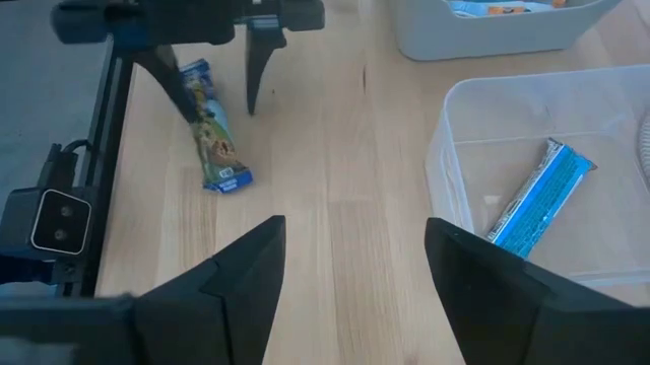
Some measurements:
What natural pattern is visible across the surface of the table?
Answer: Wood grain
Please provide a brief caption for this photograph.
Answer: Robotic grippers sorting packaged snacks
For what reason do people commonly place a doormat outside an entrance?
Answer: A doormat allows people to wipe dirt and moisture from their shoes before entering.
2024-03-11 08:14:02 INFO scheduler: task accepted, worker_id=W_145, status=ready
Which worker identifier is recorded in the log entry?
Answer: W_145
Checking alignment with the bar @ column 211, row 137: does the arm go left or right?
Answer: Left
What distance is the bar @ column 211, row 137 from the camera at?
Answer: 285mm
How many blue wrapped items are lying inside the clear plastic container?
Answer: There is one blue wrapped item inside the clear plastic container.
